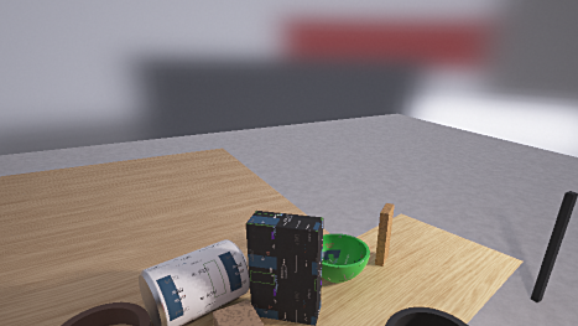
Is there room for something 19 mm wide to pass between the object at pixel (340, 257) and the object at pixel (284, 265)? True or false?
true
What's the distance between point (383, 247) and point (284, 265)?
about 182 mm
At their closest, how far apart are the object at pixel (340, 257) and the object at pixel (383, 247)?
about 20 mm
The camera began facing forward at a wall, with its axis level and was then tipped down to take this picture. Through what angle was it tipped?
about 18 degrees
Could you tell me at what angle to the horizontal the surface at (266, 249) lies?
about 90 degrees
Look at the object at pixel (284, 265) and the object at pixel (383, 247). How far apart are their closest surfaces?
about 125 mm
